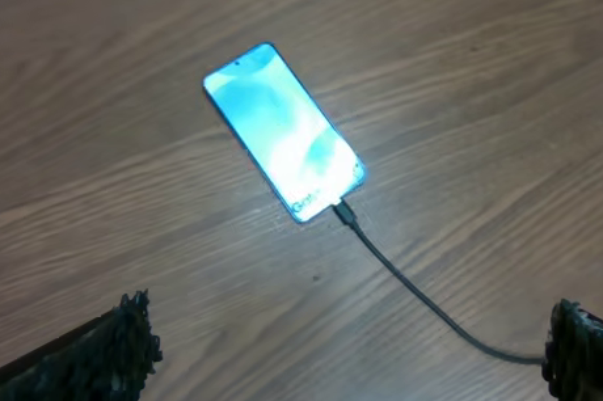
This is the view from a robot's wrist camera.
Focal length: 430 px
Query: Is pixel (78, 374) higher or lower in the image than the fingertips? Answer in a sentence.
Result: In the image, pixel (78, 374) appears lower than the fingertips.
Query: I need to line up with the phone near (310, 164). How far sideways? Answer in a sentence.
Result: The left/right gap between the gripper fingers and the phone measures 38 mm to the left.
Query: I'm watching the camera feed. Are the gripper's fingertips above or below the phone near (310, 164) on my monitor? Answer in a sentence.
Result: In the camera image, the gripper's fingertips are below the phone near (310, 164).
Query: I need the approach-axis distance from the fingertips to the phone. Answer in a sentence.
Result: The remaining forward travel before the fingers are even with the phone is 269 mm.
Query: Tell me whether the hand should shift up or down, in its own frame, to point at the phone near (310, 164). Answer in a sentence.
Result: To aim directly at the phone near (310, 164), the end effector must shift, in its own frame, down.
